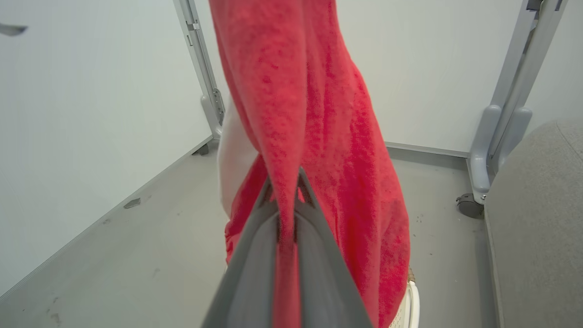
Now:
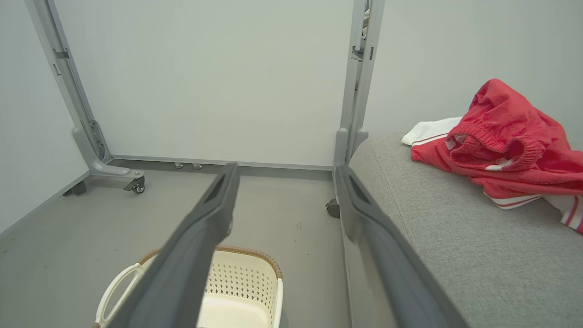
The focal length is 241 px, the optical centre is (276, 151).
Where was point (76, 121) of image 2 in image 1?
[204, 89]
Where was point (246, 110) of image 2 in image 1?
[365, 80]
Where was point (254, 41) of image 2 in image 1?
out of view
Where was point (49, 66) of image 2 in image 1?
[184, 37]
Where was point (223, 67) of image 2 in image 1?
[345, 30]
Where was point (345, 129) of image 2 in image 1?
[497, 106]
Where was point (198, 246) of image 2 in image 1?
on the gripper
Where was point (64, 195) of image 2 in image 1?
[192, 154]
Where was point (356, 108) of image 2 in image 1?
[521, 79]
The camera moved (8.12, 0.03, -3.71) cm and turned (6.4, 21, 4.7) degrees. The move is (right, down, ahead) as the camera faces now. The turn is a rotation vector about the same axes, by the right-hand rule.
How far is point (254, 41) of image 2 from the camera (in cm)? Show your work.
Match in image 1: out of view, so can't triangulate
Depth by eye ≈ 74.3 cm
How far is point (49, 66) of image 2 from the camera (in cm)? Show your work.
Match in image 1: (184, 37)
Lens distortion: too large to triangulate
Depth by eye ≈ 72.3 cm
